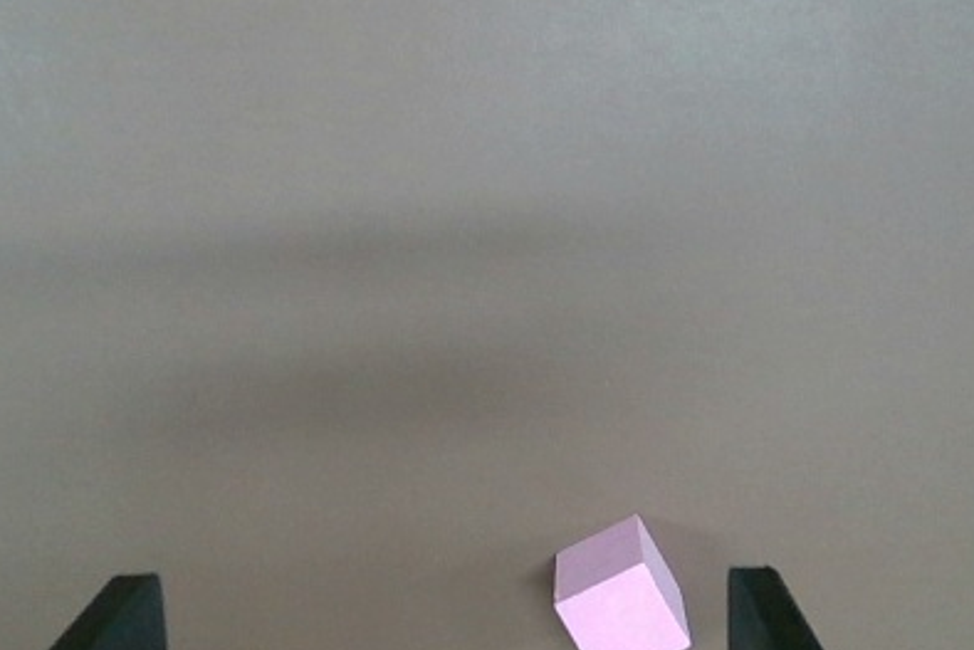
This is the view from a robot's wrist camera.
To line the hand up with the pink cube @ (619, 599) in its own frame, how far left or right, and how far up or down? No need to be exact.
right 8 cm / down 20 cm

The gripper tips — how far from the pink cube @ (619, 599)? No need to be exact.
42 cm

